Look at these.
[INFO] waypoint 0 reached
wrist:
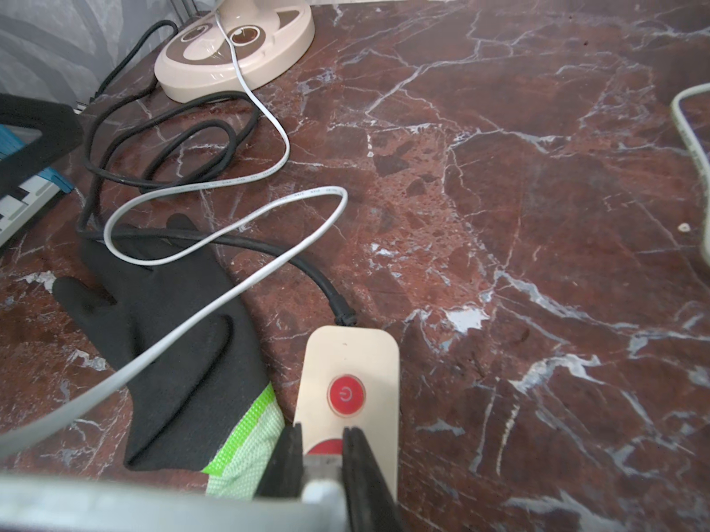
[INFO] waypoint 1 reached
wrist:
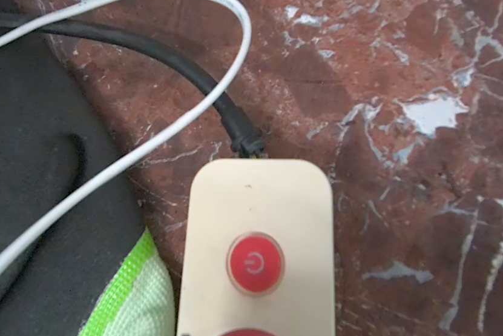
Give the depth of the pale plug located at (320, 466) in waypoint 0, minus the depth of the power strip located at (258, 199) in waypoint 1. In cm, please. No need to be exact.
-5 centimeters
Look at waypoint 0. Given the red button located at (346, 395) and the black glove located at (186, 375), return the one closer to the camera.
The red button
